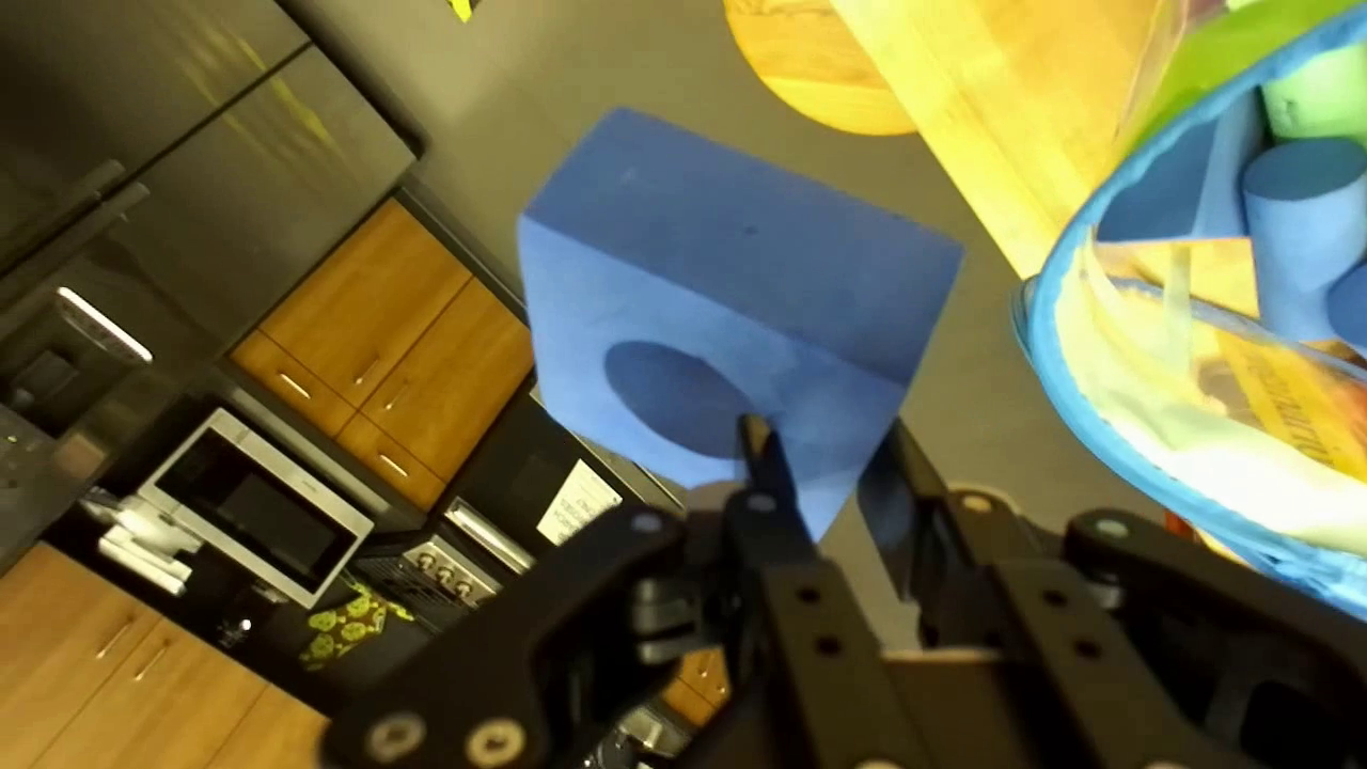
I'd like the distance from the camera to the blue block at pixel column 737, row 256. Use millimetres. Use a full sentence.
The depth of the blue block at pixel column 737, row 256 is 148 millimetres.
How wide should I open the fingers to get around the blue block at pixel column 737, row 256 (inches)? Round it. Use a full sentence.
The physical width of the blue block at pixel column 737, row 256 comes out to 3 inches.
